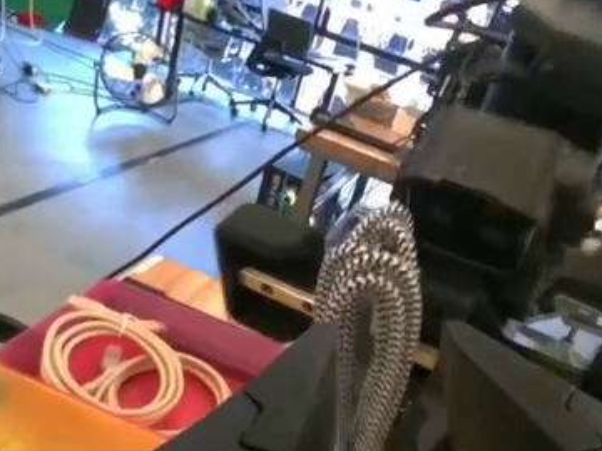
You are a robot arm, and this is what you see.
So how far away from us is the spot at (x=454, y=142) in this picture? In mm, please. 174
Camera distance of the spot at (x=15, y=361)? In mm, please. 516
Looking at this photo, what's the depth of the spot at (x=66, y=233)? In mm, please. 2524
Depth estimate for the spot at (x=136, y=177), please. In mm, please. 3270
The spot at (x=62, y=396) and the spot at (x=397, y=126): which one is nearer to the camera? spot at (x=62, y=396)
The spot at (x=66, y=233) is how far from the spot at (x=283, y=266)? In mm, please. 2540
What's the distance from my viewpoint to the spot at (x=283, y=266)? In mm, please. 210
